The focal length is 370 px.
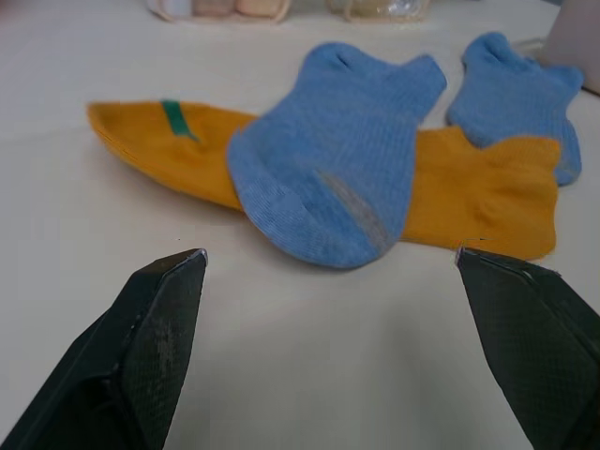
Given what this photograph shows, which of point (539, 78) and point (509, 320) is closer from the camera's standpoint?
point (509, 320)

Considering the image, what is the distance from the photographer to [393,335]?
123 millimetres

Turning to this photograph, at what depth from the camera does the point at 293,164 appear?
6.23 inches

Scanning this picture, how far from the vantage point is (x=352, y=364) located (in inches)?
4.51

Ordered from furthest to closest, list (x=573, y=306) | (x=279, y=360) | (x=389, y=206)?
(x=389, y=206)
(x=279, y=360)
(x=573, y=306)

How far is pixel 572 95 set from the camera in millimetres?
304

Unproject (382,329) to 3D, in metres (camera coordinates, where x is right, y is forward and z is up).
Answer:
(0.028, 0.124, -0.035)

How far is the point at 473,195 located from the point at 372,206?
5.7 cm

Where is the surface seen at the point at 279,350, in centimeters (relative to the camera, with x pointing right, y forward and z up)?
(-0.6, 11.5, -3.9)

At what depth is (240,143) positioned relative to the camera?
0.159 meters

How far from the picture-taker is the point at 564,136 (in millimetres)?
235

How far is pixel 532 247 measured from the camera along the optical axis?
0.161 metres

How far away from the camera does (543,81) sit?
1.033ft

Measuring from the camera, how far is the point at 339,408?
0.345 ft

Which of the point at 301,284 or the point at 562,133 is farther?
the point at 562,133

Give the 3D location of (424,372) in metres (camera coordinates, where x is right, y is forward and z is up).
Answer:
(0.038, 0.113, -0.045)

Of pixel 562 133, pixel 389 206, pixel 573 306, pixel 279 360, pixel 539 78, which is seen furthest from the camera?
pixel 539 78

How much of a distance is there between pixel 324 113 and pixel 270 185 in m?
0.088

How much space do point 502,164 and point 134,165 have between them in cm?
17.1

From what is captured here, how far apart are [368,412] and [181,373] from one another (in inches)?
2.18

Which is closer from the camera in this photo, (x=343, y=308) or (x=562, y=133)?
(x=343, y=308)

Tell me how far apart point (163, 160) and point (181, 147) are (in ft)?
0.057

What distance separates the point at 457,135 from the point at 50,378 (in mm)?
219
